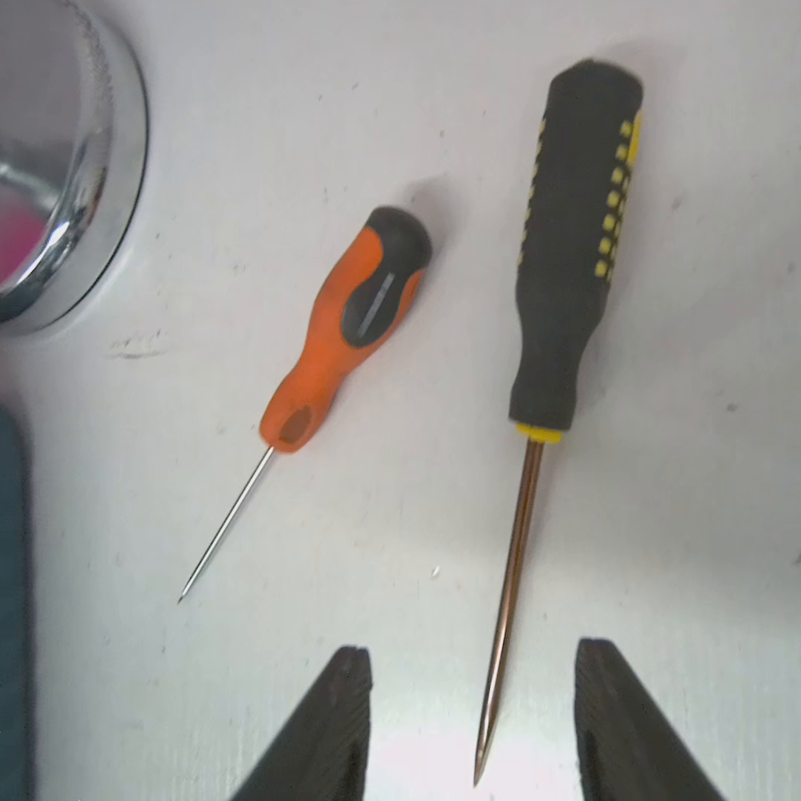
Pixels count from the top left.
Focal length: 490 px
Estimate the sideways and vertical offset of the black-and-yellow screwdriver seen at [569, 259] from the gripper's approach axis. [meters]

Right by 0.032 m, up by 0.056 m.

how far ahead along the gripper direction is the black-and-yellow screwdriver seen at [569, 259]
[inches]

~2.5 in.

